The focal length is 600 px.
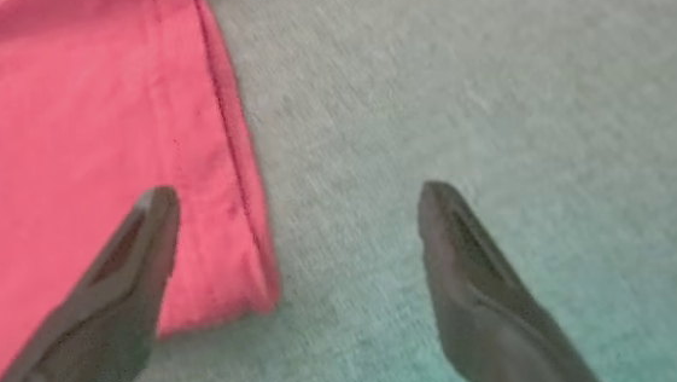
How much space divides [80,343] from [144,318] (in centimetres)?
1.3

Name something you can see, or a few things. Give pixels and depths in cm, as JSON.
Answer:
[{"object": "hem", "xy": [210, 132], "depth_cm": 15.1}]

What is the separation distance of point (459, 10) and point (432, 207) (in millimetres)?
101

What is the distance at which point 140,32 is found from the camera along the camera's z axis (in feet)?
0.563

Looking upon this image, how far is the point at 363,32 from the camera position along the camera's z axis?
0.183m

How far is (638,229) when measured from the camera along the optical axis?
0.133m

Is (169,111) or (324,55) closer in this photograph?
(169,111)

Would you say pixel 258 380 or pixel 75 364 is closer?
pixel 75 364

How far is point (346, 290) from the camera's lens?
135 millimetres

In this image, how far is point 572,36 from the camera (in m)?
0.170

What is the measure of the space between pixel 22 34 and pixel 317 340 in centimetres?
13.0

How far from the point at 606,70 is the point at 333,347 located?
101 millimetres

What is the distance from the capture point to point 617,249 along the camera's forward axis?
0.432 feet

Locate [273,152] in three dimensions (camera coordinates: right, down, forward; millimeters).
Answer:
(-18, -10, 160)

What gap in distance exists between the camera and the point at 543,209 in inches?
5.49

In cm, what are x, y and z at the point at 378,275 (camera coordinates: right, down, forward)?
(0.9, 1.9, 13.7)

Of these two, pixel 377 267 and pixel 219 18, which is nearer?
pixel 377 267

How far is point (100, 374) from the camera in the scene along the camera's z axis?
0.075 m
